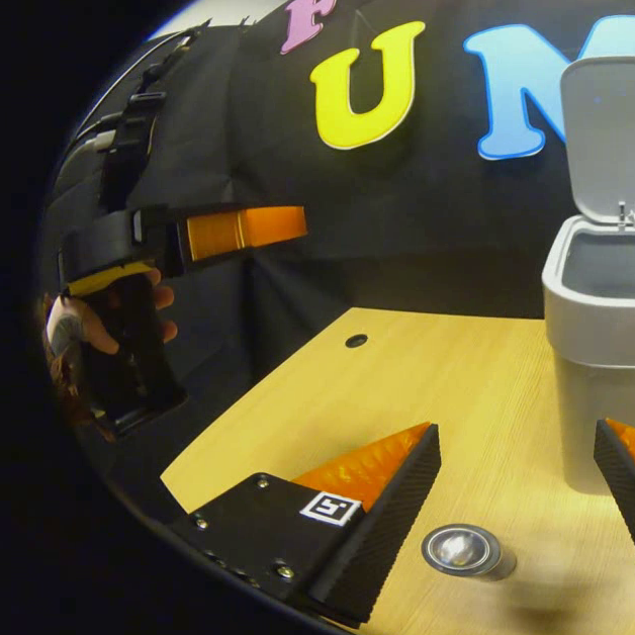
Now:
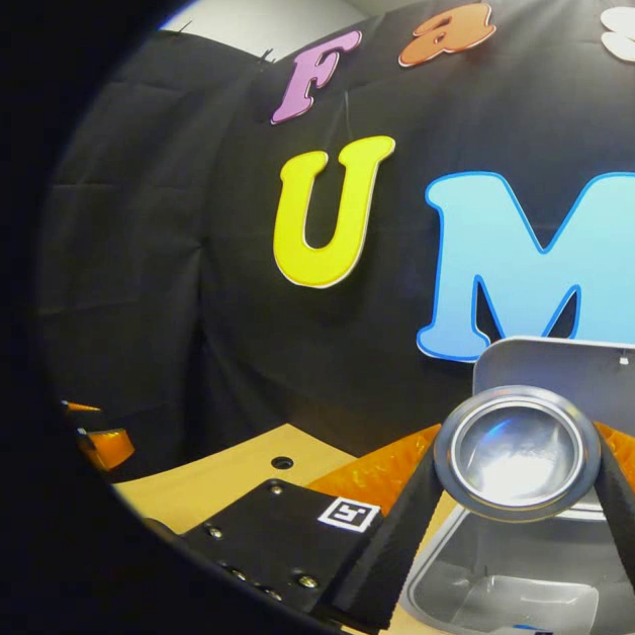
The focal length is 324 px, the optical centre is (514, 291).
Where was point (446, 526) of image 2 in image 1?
[563, 235]
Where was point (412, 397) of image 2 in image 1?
[484, 206]
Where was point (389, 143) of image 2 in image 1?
[419, 24]
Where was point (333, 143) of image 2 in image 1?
[359, 41]
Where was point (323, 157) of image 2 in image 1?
[353, 51]
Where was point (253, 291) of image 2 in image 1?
[304, 175]
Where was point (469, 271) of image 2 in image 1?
[515, 86]
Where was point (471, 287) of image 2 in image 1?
[520, 97]
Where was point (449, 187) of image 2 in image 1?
[484, 37]
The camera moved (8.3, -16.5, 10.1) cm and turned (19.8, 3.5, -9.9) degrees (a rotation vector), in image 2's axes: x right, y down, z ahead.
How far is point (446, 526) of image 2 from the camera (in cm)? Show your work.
In image 1: (563, 235)
Lens distortion: too large to triangulate
Estimated depth ≈ 19.2 cm
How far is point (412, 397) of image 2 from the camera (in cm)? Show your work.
In image 1: (484, 206)
Lens distortion: too large to triangulate
Estimated depth ≈ 48.1 cm
